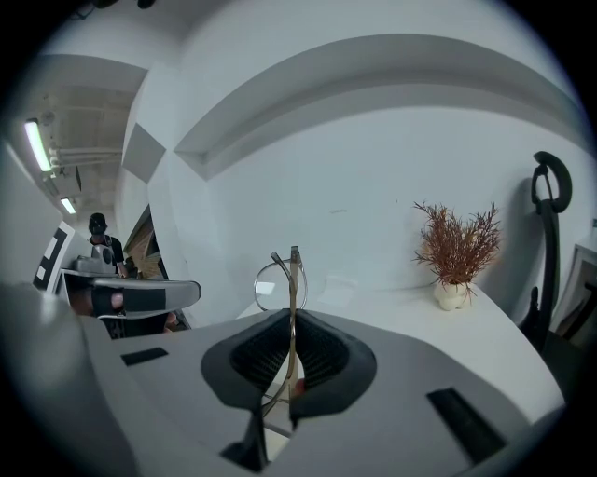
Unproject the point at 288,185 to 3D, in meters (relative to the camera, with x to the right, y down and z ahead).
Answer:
(-0.030, -0.179, 0.457)

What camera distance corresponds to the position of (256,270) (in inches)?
23.37

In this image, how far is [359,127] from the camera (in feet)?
1.095

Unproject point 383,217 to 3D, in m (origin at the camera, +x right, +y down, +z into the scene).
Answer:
(0.251, -0.062, 0.371)

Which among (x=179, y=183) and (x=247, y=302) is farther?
(x=247, y=302)

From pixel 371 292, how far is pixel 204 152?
951 millimetres

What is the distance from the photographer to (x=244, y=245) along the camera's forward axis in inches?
23.14

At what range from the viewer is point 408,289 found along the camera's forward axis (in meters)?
0.378

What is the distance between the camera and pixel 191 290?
0.112 metres

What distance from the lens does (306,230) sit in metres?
0.470

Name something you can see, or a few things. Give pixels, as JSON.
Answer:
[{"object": "glasses", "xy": [295, 271]}]

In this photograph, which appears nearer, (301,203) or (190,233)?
(301,203)

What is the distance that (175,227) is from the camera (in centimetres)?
47.5

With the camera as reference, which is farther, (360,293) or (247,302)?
(247,302)

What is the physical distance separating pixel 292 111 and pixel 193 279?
29.94 inches

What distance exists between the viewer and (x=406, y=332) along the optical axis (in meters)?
0.240

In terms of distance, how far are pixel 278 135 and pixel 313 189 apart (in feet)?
0.785

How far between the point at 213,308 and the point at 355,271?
638mm
